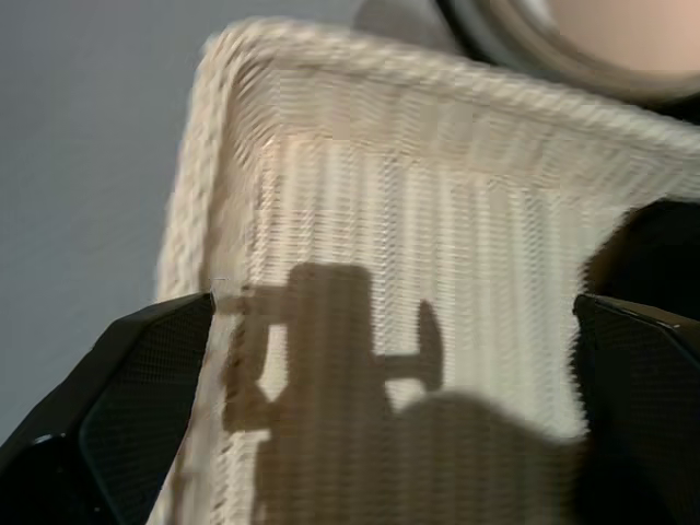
(1) the surface at 592,325 further from lens than the surface at 131,336
(yes/no)
Solution: Yes
(2) In this image, which is closer: the surface at 226,357 or the surface at 53,181?
Solution: Closer: the surface at 226,357
(3) farther from camera: the surface at 340,391 or the surface at 636,313?
Solution: Probably the surface at 340,391.
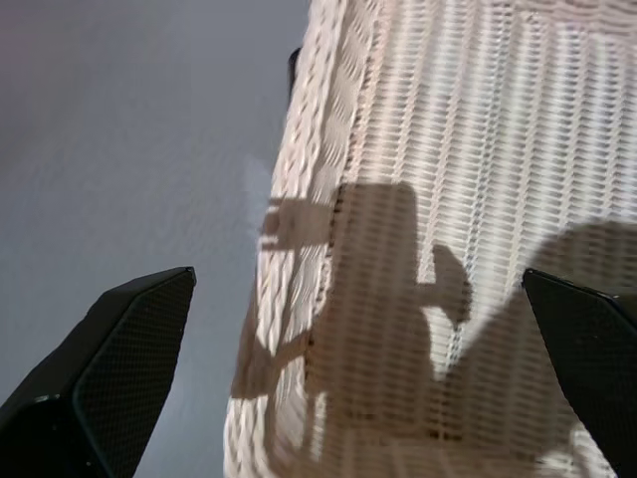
(4) the surface at 421,91 further from lens than the surface at 115,311
(yes/no)
Solution: Yes
(5) In this image, which is closer: the surface at 126,440 or the surface at 482,64?
Solution: Closer: the surface at 126,440
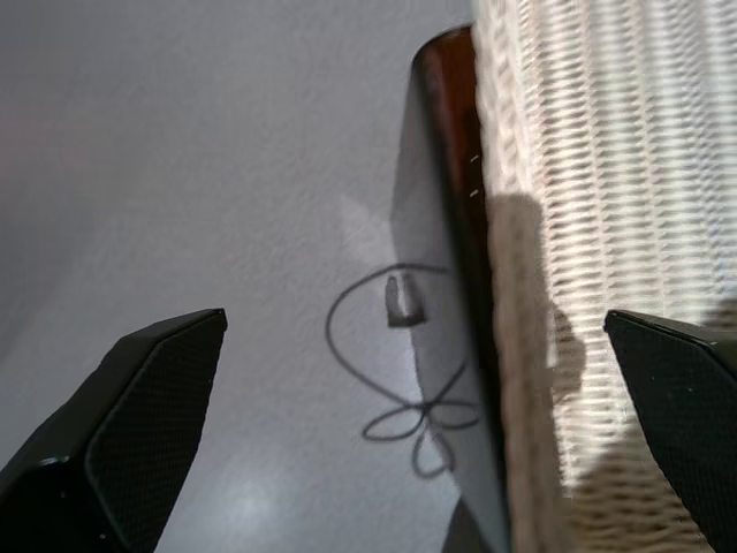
(6) the surface at 655,24 further from lens than the surface at 134,224
(yes/no)
Solution: No
(7) In this image, which is closer: the surface at 662,364 or the surface at 696,297?
Solution: Closer: the surface at 662,364
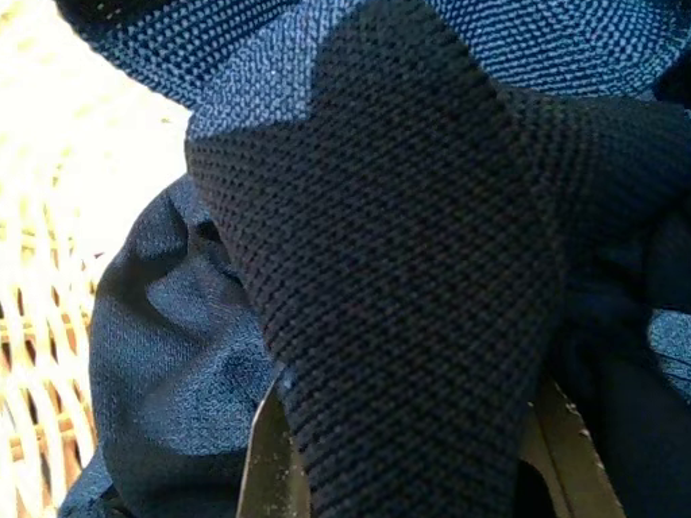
(8) the surface at 394,359 further from lens than the surface at 656,346
(yes/no)
Solution: No
(9) In this image, which is closer: the surface at 367,240 or the surface at 587,340?
Solution: Closer: the surface at 367,240
